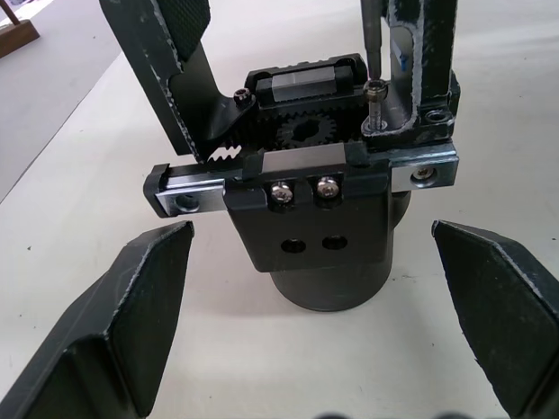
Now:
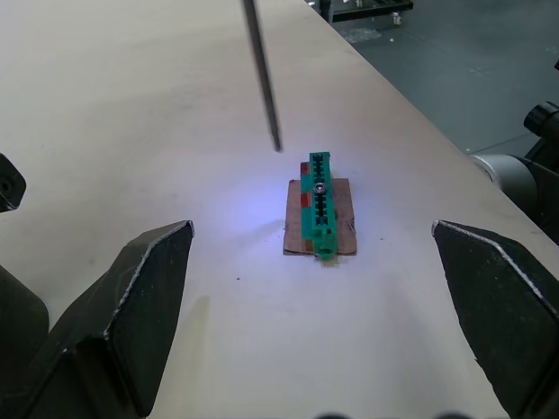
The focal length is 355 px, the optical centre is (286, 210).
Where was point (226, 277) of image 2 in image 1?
[533, 222]
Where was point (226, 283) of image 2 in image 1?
[534, 228]
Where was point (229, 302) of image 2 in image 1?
[544, 246]
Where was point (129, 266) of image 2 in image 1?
on the gripper
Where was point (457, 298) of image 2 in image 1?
on the gripper
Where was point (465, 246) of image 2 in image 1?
on the gripper
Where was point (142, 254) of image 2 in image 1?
on the gripper
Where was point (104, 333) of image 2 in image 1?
on the gripper
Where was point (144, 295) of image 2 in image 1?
on the gripper
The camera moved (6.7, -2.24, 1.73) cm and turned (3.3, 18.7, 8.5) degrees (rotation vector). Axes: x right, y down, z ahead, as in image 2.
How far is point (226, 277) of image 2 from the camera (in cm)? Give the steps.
In image 1: (533, 222)
Lens distortion: small
Corrected for the turn = (533, 222) rotated by (-3.3, -18.7, -8.5) degrees = (390, 216)
Disparity in x = 390 - 226 = 164 px
Pixels from centre = 390 - 286 = 104 px
Depth = (focal length * move right - pixels from centre * move ahead) / disparity = (355 * 6.7 - 104 * 1.73) / 164 = (2378.5 - 179.92) / 164 = 2198.58 / 164 = 13.4 cm
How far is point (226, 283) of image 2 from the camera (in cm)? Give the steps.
In image 1: (534, 228)
Lens distortion: small
Corrected for the turn = (534, 228) rotated by (-3.3, -18.7, -8.5) degrees = (391, 221)
Disparity in x = 391 - 226 = 165 px
Pixels from centre = 391 - 286 = 105 px
Depth = (focal length * move right - pixels from centre * move ahead) / disparity = (355 * 6.7 - 105 * 1.73) / 165 = (2378.5 - 181.65) / 165 = 2196.85 / 165 = 13.3 cm
